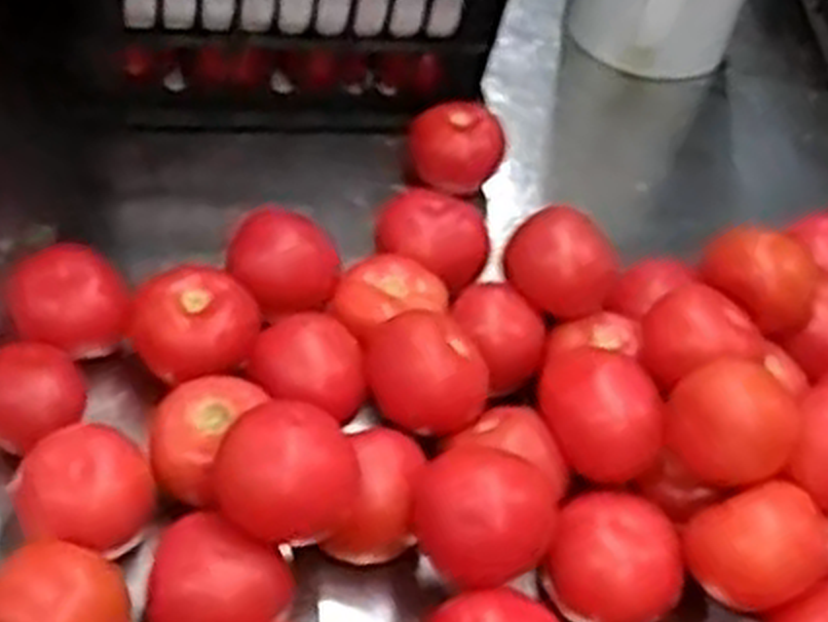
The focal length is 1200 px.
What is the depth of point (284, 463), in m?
0.59
